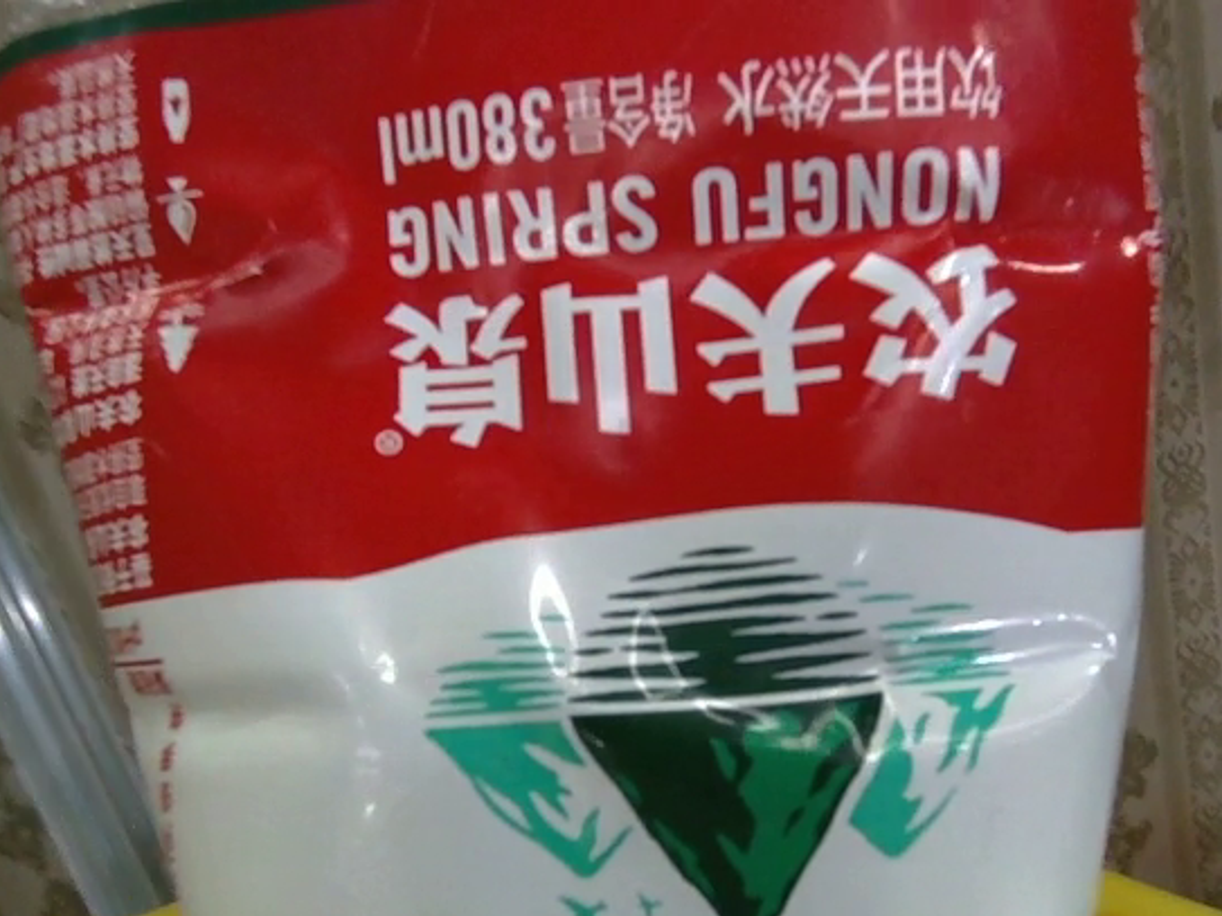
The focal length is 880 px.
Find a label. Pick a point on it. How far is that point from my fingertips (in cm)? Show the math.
Where the fingertips would meet: at (661, 862), depth ≈ 9.4 cm
Label: at (604, 417), depth ≈ 5.8 cm
Forward = object depth − fingertip depth = 5.8 − 9.4 = -3.6 cm
Right of the fingertips ≈ -0.4 cm
Down from the fingertips ≈ -4.3 cm
Distance = √(forward² + right² + down²) = √((-3.6)² + (-0.4)² + (-4.3)²) = 5.6 cm
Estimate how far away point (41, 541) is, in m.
0.51
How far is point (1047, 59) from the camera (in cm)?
5.7
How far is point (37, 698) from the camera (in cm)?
50.3
